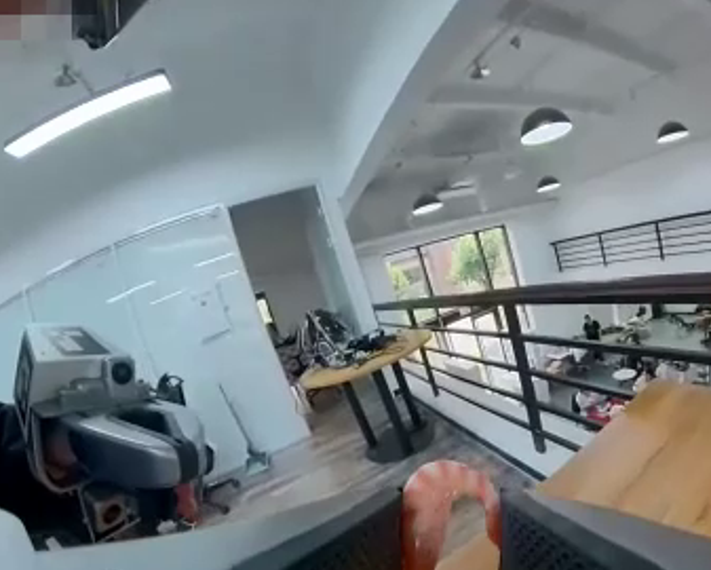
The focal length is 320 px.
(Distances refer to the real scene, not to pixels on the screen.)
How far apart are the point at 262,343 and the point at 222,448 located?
1012 millimetres

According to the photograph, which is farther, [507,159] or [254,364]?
[507,159]

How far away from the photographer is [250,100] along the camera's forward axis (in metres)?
2.866

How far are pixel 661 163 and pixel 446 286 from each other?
4.620 metres

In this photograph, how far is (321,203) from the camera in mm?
2974

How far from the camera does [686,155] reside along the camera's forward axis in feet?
10.217

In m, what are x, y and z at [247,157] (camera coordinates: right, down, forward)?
(-0.976, -1.129, 2.880)

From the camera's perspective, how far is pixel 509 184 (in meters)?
5.461

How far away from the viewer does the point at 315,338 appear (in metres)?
2.084

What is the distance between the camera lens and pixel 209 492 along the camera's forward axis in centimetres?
232.4

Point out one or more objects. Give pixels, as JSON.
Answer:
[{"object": "shrimp", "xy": [437, 530]}]

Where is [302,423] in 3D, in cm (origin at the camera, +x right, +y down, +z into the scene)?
(-53.0, 124.8, 283.5)

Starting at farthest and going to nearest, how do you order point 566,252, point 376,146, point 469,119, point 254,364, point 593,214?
point 566,252
point 593,214
point 469,119
point 254,364
point 376,146

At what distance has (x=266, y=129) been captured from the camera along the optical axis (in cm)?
290.8

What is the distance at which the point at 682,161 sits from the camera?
3.205m

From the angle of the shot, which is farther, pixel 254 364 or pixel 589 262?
pixel 589 262

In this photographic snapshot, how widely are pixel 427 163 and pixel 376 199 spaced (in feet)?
3.555

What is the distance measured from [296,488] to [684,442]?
231.4cm
